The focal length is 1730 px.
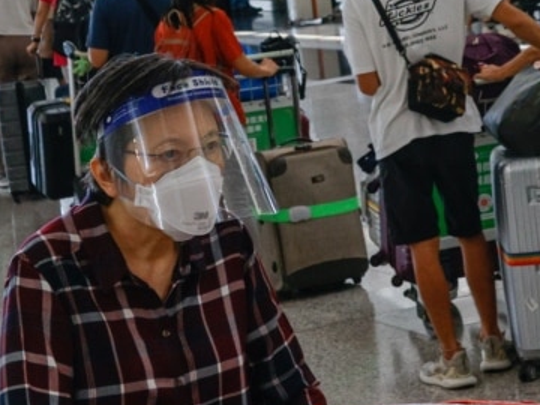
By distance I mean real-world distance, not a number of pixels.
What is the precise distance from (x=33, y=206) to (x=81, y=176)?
2731mm

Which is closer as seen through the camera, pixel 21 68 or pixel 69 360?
pixel 69 360

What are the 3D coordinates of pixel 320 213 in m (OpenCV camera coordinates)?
(0.24, 0.05, 8.26)

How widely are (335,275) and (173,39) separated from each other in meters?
1.41

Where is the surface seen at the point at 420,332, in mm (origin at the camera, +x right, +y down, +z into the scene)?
(649, 558, 7456)

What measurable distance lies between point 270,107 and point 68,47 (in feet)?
4.48

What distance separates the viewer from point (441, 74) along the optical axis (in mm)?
6205

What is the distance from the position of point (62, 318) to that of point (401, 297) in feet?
18.8

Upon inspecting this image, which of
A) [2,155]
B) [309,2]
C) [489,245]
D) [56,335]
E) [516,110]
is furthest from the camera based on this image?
[309,2]

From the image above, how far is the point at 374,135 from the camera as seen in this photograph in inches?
258

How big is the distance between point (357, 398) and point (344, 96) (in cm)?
880

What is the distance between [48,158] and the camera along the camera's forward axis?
986cm

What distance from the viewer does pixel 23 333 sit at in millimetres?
2452

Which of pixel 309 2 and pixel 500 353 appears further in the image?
pixel 309 2

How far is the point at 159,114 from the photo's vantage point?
8.26ft

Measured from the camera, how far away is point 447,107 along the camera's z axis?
6202 millimetres

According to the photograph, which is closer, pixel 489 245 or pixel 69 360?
pixel 69 360

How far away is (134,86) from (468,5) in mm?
4003

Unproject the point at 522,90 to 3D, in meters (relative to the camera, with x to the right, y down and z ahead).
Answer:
(0.92, -0.41, 6.28)

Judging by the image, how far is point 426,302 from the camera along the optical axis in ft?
21.3

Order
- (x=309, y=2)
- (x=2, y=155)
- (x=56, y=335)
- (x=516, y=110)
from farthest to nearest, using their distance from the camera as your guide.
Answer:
1. (x=309, y=2)
2. (x=2, y=155)
3. (x=516, y=110)
4. (x=56, y=335)

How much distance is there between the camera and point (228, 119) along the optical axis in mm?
2603

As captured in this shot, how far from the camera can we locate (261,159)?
820cm
